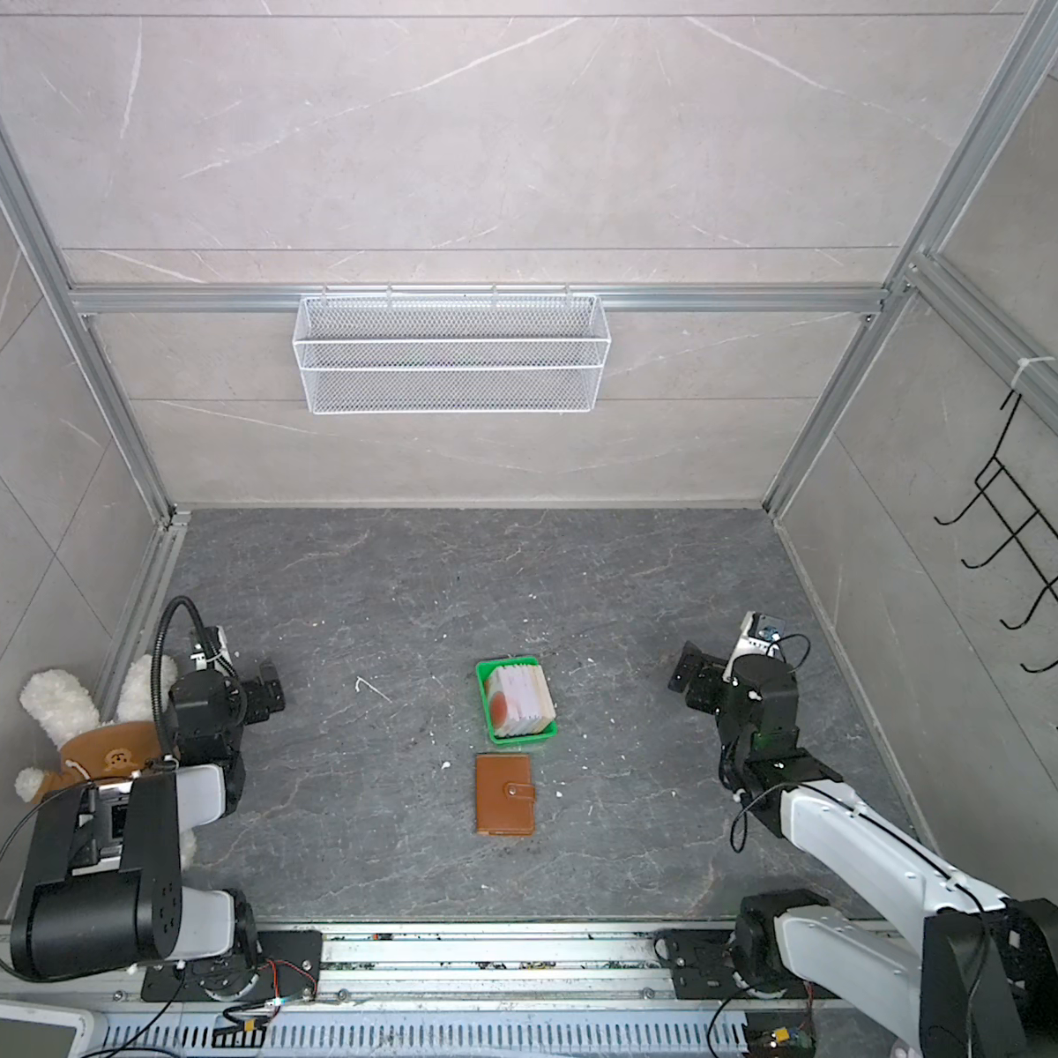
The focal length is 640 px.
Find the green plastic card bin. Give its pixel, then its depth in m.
(483, 668), 0.968 m
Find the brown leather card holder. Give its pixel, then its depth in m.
(504, 792), 0.864 m
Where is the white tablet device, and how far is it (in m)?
(3, 1026), 0.665 m
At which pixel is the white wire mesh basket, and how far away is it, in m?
(342, 366), 0.955 m
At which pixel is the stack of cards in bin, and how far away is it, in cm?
(519, 696), 92.2 cm
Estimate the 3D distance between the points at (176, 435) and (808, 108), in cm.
103.1
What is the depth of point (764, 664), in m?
0.69
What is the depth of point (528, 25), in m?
0.70
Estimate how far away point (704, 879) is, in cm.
81.8
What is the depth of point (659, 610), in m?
1.09
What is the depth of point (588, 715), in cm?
96.2
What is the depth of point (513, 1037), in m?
0.71
